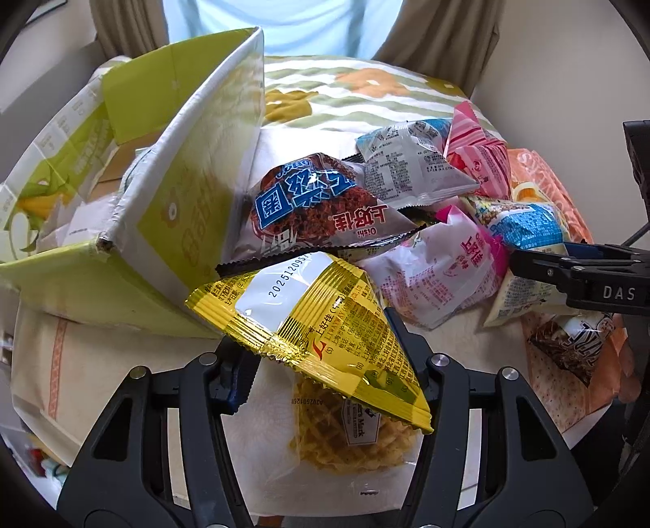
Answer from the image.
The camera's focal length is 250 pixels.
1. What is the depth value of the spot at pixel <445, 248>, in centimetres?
Around 15.0 centimetres.
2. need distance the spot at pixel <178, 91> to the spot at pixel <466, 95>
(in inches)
They're about 58.1 inches apart.
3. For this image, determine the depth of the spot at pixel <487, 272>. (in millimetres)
Roughly 159 millimetres from the viewpoint.
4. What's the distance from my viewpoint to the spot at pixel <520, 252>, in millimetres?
About 146 millimetres from the camera.
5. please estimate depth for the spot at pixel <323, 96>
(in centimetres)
72.9 centimetres.
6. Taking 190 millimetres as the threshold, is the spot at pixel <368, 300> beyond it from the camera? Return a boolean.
false
